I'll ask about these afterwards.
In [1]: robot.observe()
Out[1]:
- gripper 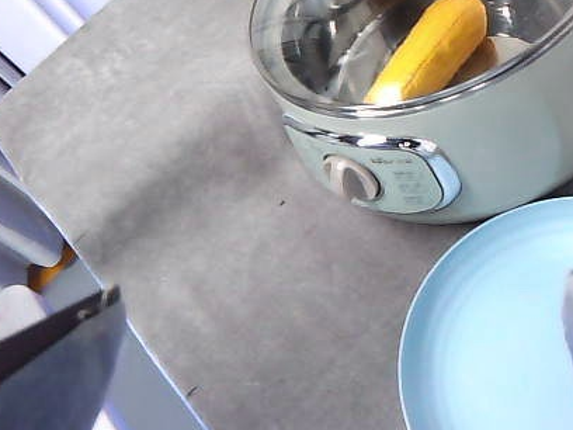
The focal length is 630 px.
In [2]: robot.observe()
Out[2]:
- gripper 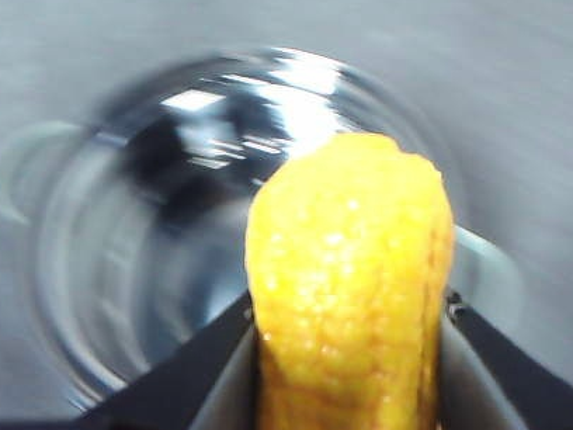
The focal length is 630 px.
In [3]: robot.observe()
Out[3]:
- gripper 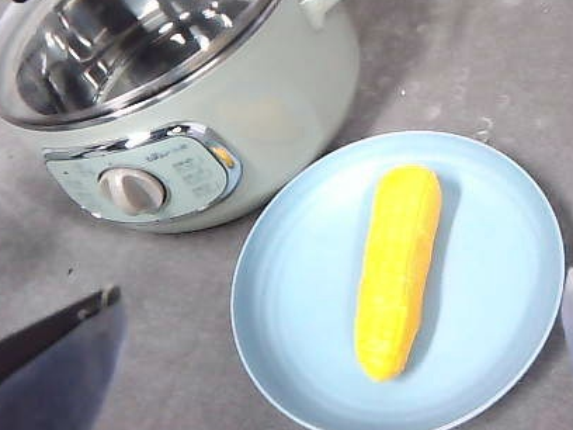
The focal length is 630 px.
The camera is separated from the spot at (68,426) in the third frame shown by 11.3 centimetres.
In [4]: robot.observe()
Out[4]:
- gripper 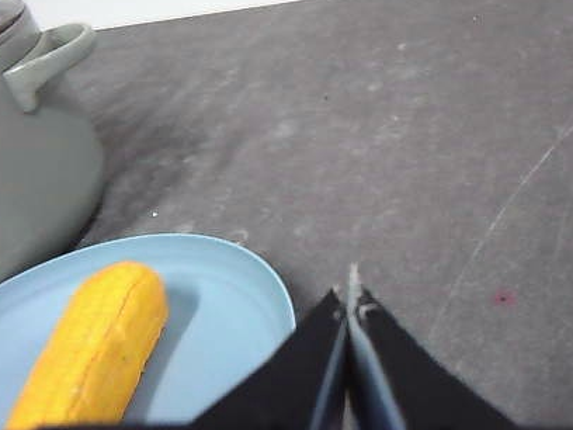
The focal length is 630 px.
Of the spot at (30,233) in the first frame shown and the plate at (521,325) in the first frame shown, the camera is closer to the plate at (521,325) in the first frame shown.
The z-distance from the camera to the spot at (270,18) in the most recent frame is 72.7 centimetres.
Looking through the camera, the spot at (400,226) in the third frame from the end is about 10.4 centimetres away.
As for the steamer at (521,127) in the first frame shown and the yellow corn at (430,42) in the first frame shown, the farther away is the yellow corn.
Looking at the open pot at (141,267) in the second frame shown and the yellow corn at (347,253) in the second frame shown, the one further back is the open pot.
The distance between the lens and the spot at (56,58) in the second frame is 58.5 centimetres.
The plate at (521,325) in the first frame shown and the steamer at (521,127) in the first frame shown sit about 11.9 centimetres from each other.
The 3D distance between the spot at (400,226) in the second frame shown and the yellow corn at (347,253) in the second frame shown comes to 1.1 centimetres.
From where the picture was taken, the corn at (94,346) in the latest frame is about 27.5 centimetres away.
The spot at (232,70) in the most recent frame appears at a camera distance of 61.4 centimetres.
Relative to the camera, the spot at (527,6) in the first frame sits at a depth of 45.4 centimetres.
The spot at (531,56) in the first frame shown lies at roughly 30.6 centimetres from the camera.
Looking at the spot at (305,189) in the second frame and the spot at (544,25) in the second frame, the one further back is the spot at (544,25) in the second frame.
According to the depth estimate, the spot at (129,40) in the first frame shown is 77.1 centimetres from the camera.
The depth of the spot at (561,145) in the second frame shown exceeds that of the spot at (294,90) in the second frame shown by 9.9 centimetres.
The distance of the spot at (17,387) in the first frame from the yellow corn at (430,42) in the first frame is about 38.8 centimetres.
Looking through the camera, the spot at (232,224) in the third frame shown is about 46.7 centimetres away.
